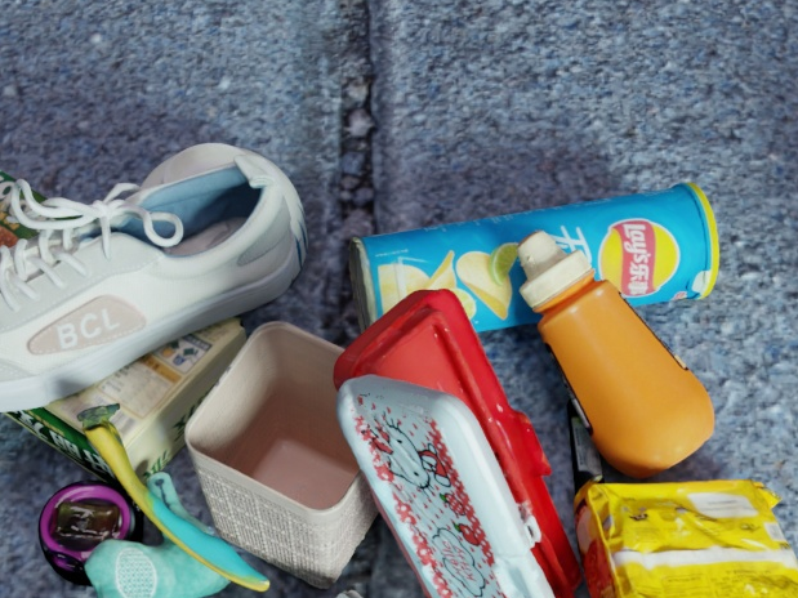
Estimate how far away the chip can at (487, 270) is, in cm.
71.8
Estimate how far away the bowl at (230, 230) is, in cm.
75.0
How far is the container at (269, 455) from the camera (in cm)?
63.1
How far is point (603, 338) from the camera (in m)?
0.630
